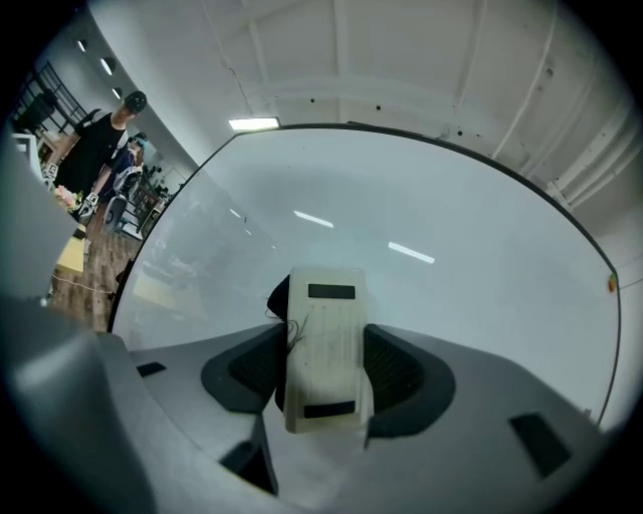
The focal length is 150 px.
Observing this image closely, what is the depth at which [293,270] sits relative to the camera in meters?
0.10

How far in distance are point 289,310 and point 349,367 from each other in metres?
0.05

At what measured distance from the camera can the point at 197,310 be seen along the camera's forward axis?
16.4 cm

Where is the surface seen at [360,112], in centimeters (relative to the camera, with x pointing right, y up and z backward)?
(55.7, 208.2, -177.9)

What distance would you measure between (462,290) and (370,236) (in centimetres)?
10.7

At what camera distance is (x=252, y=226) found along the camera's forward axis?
0.20 meters

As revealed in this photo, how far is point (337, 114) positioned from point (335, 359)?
2996 mm

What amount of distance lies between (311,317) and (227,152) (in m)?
0.55

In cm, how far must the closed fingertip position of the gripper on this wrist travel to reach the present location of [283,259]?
8.4

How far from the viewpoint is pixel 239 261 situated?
7.12 inches

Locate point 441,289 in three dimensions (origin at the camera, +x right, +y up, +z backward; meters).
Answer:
(0.109, -0.035, -0.118)

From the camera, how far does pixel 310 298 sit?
0.10m

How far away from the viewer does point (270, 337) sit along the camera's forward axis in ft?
0.24

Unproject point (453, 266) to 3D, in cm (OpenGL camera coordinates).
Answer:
(12.8, -1.5, -12.2)

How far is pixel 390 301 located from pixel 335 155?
0.24 m

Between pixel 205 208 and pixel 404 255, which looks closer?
pixel 404 255

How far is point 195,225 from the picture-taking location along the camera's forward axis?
248 mm

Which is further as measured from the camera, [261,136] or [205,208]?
[261,136]

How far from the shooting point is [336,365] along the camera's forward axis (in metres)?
0.08

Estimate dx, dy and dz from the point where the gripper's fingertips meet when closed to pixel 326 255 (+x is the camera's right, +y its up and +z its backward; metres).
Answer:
(0.010, 0.049, -0.051)

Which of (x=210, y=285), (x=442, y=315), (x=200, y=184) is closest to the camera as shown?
(x=442, y=315)

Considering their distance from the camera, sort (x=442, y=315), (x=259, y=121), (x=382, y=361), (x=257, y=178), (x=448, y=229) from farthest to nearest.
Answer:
(x=259, y=121) > (x=257, y=178) > (x=448, y=229) > (x=442, y=315) > (x=382, y=361)

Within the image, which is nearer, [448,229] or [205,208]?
[448,229]

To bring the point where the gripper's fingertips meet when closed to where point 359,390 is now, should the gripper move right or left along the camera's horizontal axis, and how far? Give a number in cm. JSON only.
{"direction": "right", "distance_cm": 3.1}

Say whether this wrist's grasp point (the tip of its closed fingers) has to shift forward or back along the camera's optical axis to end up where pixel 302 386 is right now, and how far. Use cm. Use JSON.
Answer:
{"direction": "back", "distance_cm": 3.3}

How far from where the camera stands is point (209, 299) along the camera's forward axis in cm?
16.7

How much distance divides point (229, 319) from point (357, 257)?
0.16 meters
